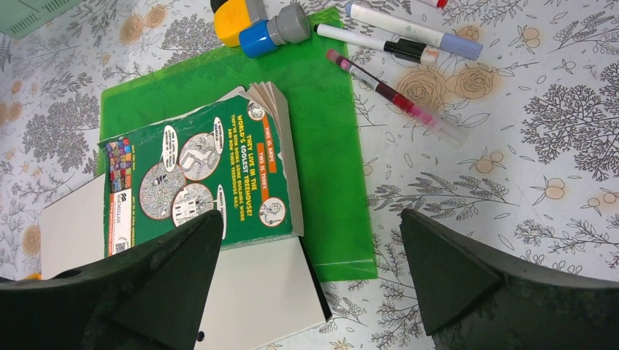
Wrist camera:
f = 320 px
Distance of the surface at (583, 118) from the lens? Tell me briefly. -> The surface at (583, 118) appears at a camera distance of 21.9 cm.
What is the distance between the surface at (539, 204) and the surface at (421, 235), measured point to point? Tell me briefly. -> The straight-line distance between the surface at (539, 204) and the surface at (421, 235) is 15.4 cm.
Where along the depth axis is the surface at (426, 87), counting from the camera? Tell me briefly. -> The camera is separated from the surface at (426, 87) by 26.0 cm.
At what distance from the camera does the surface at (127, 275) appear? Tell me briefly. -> Seen from the camera, the surface at (127, 275) lies at a depth of 7.6 cm.
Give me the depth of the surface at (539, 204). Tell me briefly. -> In camera coordinates, the surface at (539, 204) has a depth of 22.1 cm.
